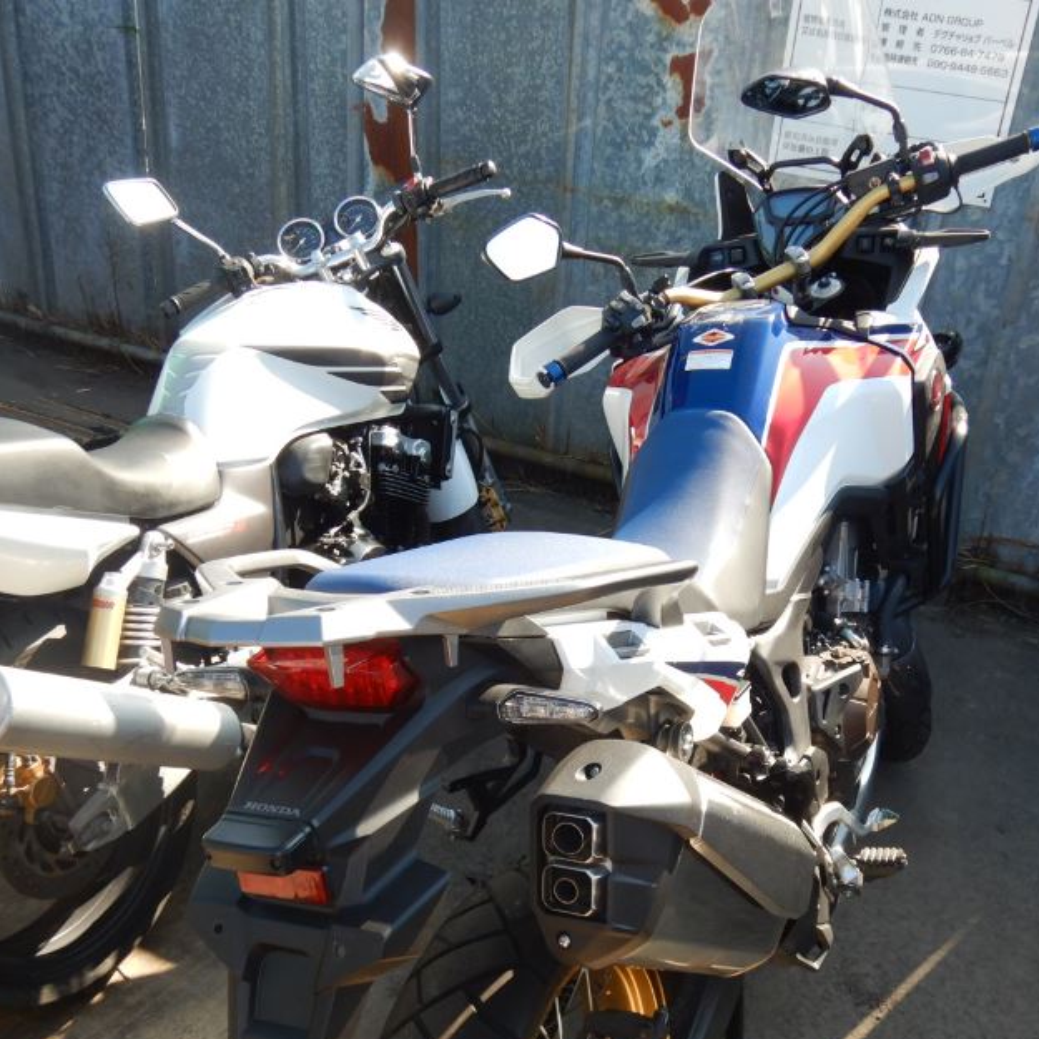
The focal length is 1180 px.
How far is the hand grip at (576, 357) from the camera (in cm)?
178.6
